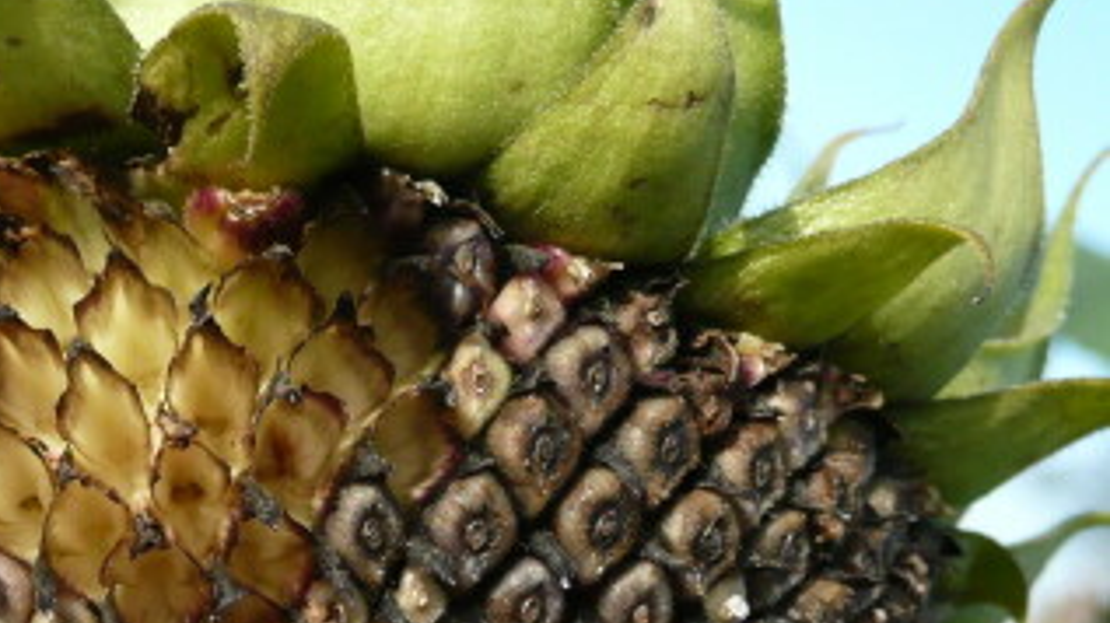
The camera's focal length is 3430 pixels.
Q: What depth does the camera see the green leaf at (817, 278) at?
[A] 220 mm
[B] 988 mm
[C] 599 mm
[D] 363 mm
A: A
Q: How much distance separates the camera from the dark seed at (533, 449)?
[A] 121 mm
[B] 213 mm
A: B
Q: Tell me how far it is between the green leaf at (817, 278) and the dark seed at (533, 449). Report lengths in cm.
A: 2.3 cm
